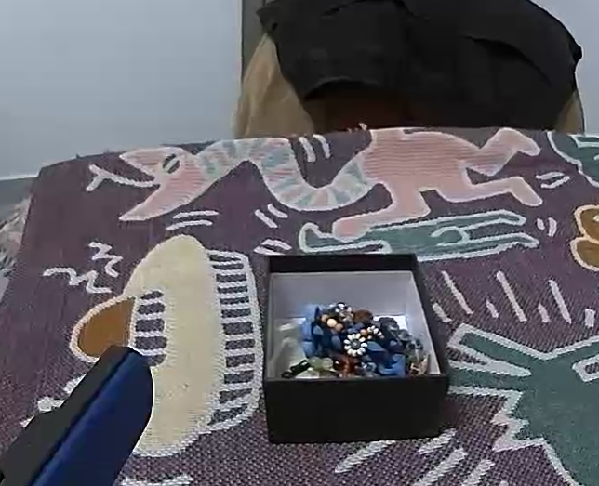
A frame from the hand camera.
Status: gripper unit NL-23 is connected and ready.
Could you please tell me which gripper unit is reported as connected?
The connected gripper unit is NL-23.
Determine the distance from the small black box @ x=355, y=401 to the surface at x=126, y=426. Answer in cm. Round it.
~22 cm
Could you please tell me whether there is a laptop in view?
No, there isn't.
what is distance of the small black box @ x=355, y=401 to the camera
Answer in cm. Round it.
~31 cm
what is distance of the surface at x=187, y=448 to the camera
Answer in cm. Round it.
~33 cm
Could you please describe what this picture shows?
An open black box holding blue beaded items, which look like jewelry, sits on a purple patterned cloth with cartoon-like figures, with a dark blue and black gripper finger at the lower left and a dark garment draped in the background.
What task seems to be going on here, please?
The gripper seems to be near an open box of beaded items, perhaps to pick something up or handle the box.
